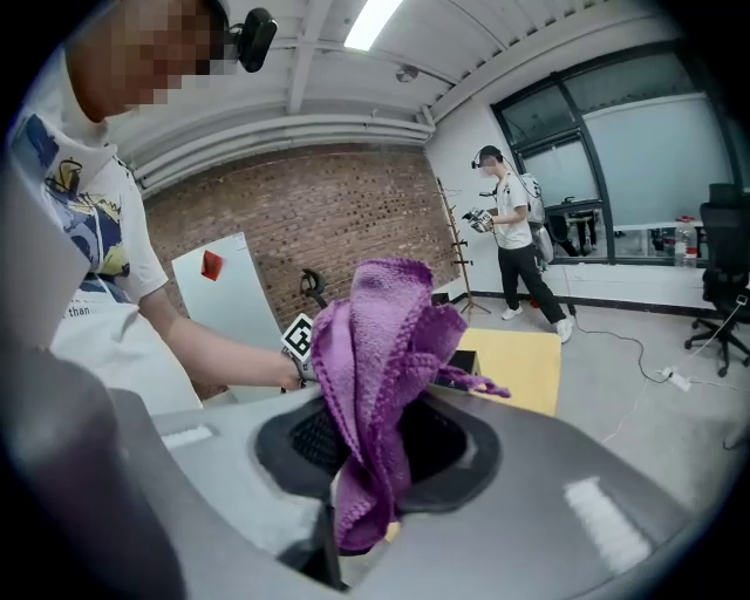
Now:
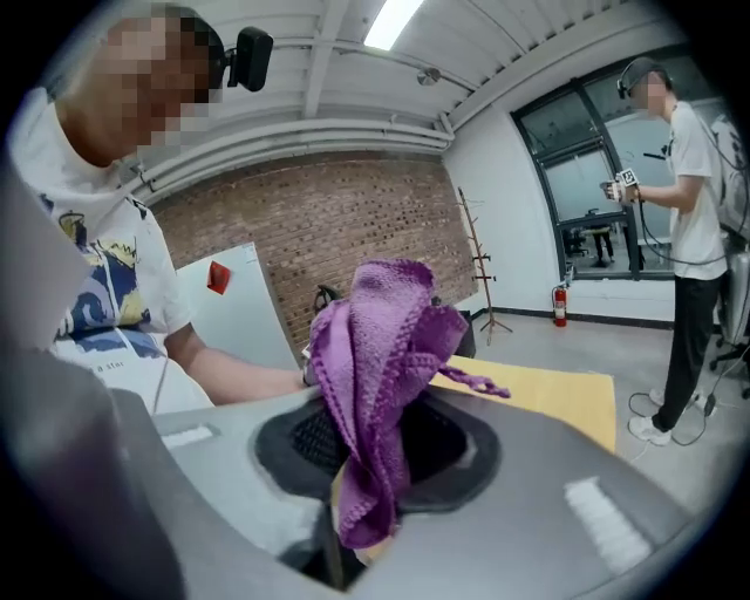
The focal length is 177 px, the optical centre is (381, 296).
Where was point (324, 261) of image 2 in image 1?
[309, 250]
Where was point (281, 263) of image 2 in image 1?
[269, 252]
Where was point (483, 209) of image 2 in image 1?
[461, 197]
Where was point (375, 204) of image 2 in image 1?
[358, 194]
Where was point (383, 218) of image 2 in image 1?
[366, 207]
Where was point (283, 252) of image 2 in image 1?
[269, 242]
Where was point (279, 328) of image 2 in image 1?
[269, 314]
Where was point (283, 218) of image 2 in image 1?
[269, 209]
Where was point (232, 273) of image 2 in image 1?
[224, 261]
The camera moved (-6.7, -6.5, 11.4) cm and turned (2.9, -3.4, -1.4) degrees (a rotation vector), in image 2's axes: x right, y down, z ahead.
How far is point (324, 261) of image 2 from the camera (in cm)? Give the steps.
Same point in image 1: (309, 250)
Lens distortion: small
With the camera's turn undone = (309, 250) rotated by (-2.9, 3.4, 1.4) degrees = (323, 259)
Shift in y = 259 - 261 = -2 px, too small to triangulate
Depth by eye ≈ 164.5 cm
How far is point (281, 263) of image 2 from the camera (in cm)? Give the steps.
Same point in image 1: (269, 252)
Lens distortion: too large to triangulate
Depth by eye ≈ 147.8 cm
